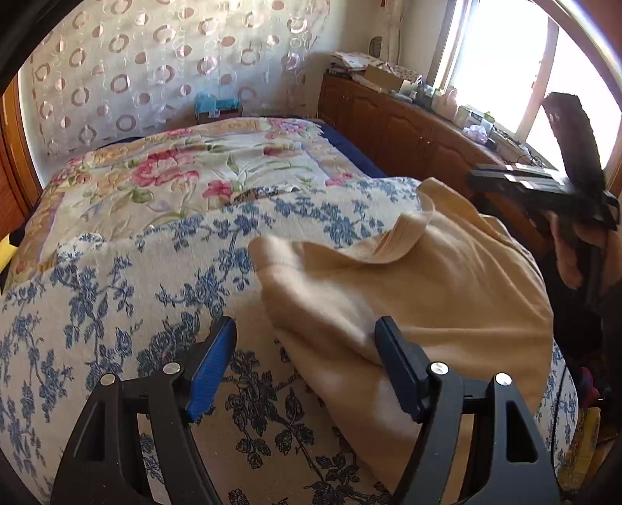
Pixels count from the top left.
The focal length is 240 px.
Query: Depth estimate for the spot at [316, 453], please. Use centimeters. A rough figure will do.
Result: 10 cm
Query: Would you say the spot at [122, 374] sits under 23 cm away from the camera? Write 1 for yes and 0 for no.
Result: 1
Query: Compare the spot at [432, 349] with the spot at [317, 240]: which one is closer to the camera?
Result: the spot at [432, 349]
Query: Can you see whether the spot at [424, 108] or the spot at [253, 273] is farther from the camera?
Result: the spot at [424, 108]
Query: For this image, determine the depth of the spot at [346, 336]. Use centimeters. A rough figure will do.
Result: 11 cm
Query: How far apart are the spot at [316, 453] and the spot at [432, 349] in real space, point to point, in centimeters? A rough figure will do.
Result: 8 cm
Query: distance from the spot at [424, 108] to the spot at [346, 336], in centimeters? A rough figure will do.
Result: 166 cm
